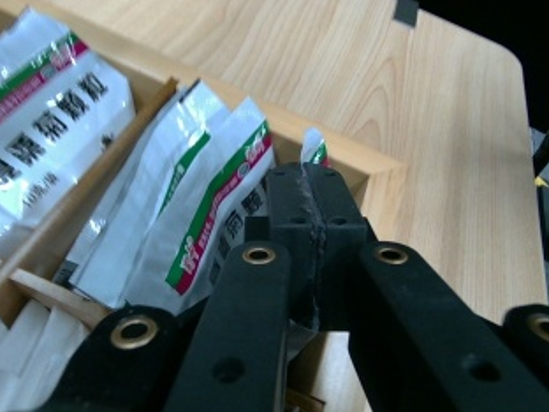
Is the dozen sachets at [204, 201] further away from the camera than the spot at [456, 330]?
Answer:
yes
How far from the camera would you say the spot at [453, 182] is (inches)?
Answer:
9.3 inches
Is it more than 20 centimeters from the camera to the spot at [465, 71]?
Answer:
yes
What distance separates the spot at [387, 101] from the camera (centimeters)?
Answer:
26.5 centimeters
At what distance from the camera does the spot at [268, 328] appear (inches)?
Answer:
2.2 inches
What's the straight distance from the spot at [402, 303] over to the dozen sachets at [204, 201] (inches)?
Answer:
2.3 inches
